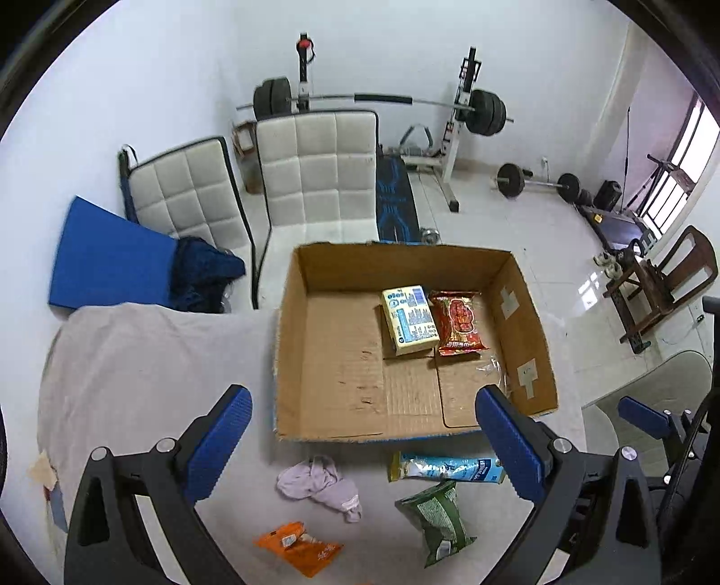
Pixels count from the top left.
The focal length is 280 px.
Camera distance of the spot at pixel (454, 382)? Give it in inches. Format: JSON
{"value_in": 14.7}
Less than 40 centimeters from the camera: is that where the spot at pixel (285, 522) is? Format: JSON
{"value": true}
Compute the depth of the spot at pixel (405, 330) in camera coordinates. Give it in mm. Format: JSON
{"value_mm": 366}
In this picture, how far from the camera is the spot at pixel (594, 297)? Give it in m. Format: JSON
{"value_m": 1.390}
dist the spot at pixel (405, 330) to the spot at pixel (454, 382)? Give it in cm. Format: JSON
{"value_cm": 10.7}
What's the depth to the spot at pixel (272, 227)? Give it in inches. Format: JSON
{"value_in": 37.0}
